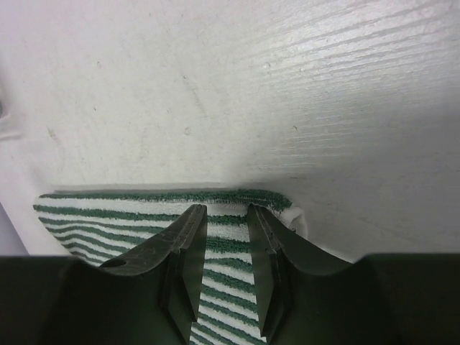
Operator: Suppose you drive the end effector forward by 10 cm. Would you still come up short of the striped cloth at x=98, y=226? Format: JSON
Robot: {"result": false}
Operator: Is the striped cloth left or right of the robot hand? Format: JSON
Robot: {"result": "left"}
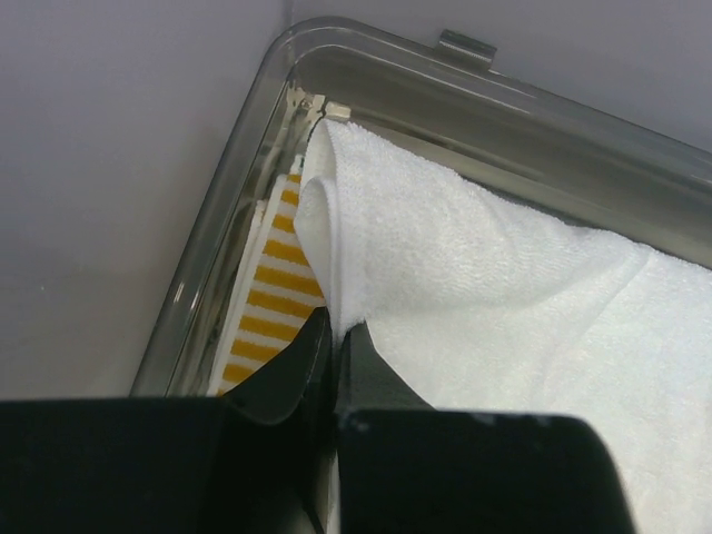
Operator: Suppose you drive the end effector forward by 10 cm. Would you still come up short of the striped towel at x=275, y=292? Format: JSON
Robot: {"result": false}
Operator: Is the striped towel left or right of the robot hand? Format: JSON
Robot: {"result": "left"}
